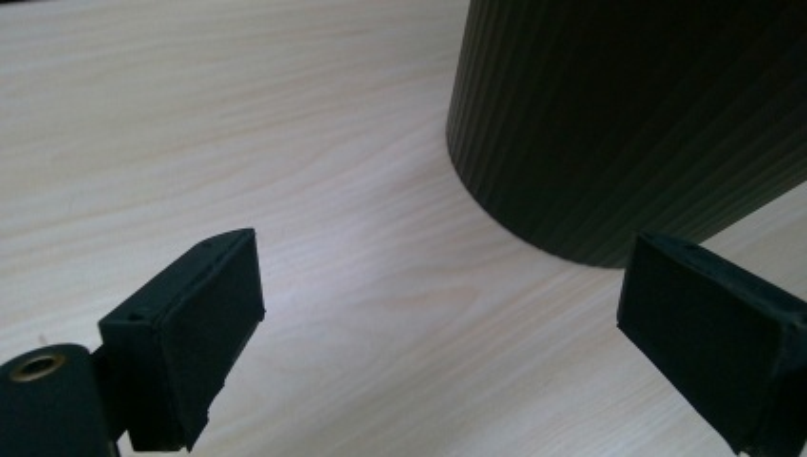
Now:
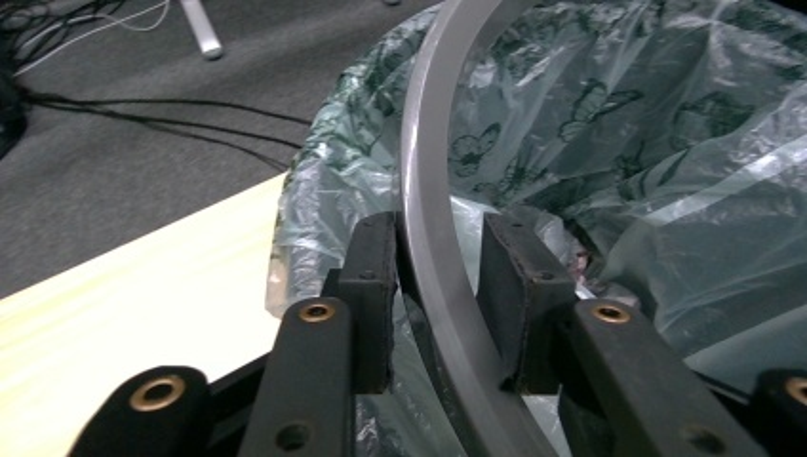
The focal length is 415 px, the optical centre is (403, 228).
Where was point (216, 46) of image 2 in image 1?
out of view
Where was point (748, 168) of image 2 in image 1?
out of view
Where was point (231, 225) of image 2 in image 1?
out of view
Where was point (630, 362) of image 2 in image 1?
on the gripper
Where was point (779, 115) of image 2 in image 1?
out of view
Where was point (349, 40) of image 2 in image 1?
out of view
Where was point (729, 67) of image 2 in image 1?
out of view
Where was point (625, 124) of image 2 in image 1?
out of view
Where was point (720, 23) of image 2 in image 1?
out of view
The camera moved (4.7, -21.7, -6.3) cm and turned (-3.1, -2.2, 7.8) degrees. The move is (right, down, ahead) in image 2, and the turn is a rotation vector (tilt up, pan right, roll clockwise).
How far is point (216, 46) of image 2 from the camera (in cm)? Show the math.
Match in image 1: out of view, so can't triangulate
Estimated depth ≈ 149.2 cm
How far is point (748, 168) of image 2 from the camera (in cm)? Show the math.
Match in image 1: out of view, so can't triangulate
Estimated depth ≈ 18.2 cm
